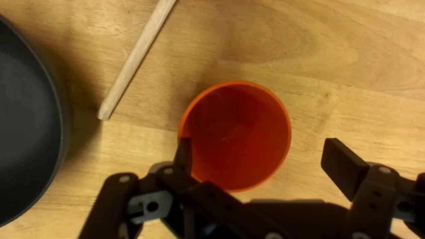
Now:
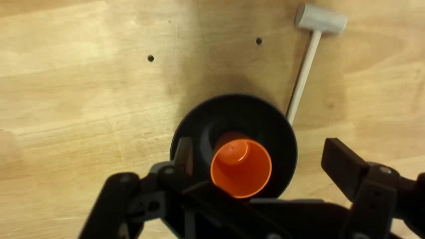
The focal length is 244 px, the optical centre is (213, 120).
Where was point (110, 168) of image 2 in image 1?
out of view
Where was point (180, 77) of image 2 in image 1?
out of view
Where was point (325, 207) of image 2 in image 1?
on the gripper
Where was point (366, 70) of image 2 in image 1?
[255, 65]
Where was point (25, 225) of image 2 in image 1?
out of view
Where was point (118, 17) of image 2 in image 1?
out of view
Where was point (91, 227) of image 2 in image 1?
on the gripper
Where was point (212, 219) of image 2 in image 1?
on the gripper
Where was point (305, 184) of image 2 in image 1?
hidden
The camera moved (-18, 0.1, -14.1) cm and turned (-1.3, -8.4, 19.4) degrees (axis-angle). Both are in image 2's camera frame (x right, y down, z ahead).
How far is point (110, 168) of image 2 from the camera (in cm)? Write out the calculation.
Match in image 1: out of view, so can't triangulate
Depth ≈ 38.9 cm
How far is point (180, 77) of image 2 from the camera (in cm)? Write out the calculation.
Match in image 1: out of view, so can't triangulate
Depth ≈ 36.2 cm
